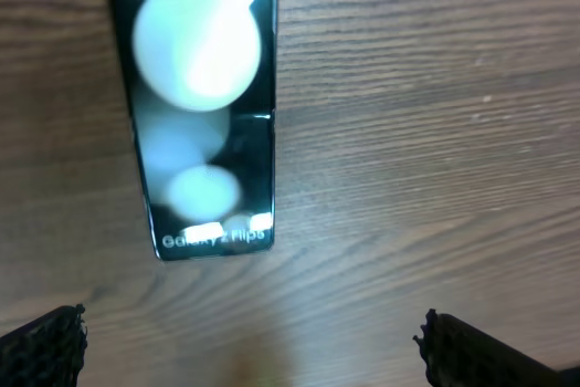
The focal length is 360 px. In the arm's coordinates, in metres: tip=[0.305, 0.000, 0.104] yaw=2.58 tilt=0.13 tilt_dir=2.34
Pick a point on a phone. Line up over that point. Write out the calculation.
Phone: pixel (197, 70)
Where the gripper would land: (231, 167)
Gap right in the image ~ -0.015 m
Gap up in the image ~ 0.050 m
Image right, in the arm's axes = (cos(yaw), sin(yaw)) = (cos(2.58), sin(2.58)) = (-0.846, 0.533)
Image up, in the arm's axes = (-sin(yaw), cos(yaw)) = (-0.533, -0.846)
Move = gap right * image right + gap up * image up = -0.015 * (-0.846, 0.533) + 0.050 * (-0.533, -0.846) = (-0.014, -0.050) m
New position = tip + move = (0.305, 0.000) + (-0.014, -0.050) = (0.291, -0.050) m
Distance to move = sqrt((-0.014)**2 + (-0.050)**2) = 0.052 m
Lined up already (within 0.02 m)? 0.052 >= 0.02, so no
